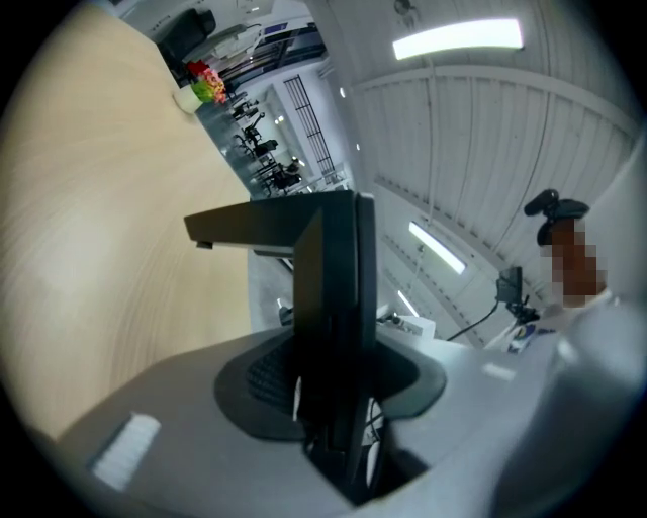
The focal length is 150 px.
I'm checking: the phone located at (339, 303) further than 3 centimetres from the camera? yes
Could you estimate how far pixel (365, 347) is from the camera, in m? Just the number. 0.066
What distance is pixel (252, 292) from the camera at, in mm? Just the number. 1643
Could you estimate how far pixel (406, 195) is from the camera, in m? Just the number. 2.422
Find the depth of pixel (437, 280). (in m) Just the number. 2.887
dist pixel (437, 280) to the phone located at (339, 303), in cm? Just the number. 377.0
